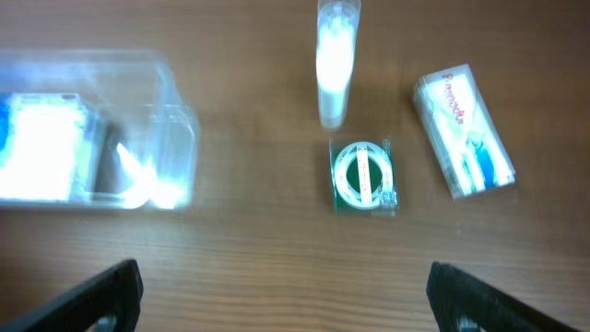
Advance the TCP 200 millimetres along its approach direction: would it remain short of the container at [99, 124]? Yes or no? yes
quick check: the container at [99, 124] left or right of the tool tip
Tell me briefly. Left, judging by the image.
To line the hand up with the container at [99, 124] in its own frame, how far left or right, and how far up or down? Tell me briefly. Move the gripper 229 millimetres left and 30 millimetres down.
